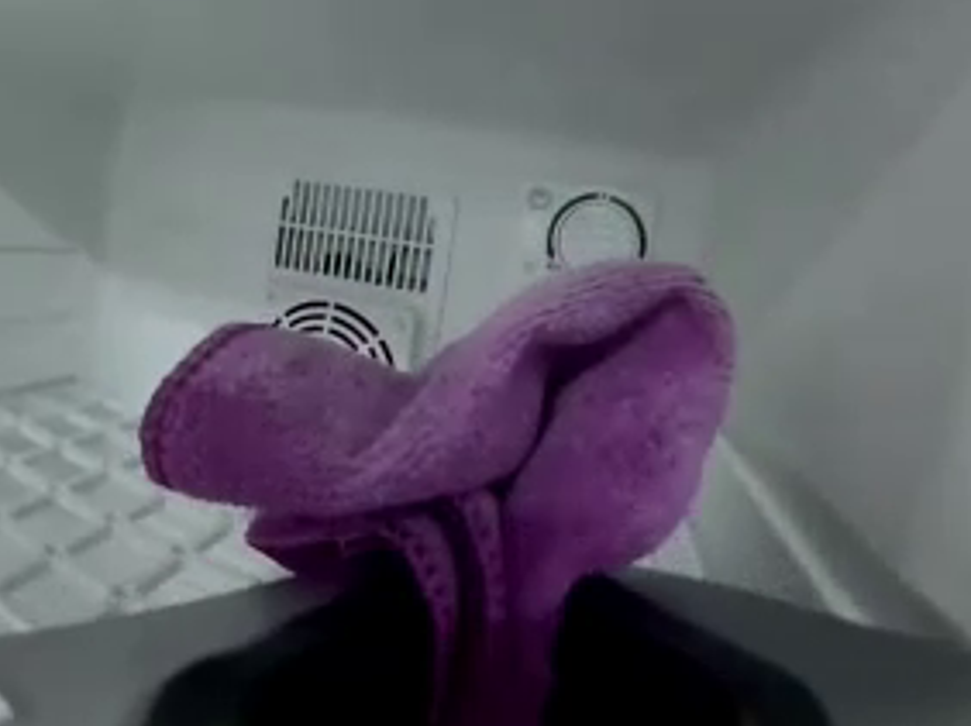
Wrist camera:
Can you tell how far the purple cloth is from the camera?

About 9.0 centimetres.

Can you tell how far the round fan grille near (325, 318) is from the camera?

About 24.3 centimetres.

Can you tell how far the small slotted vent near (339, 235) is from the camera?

About 23.7 centimetres.

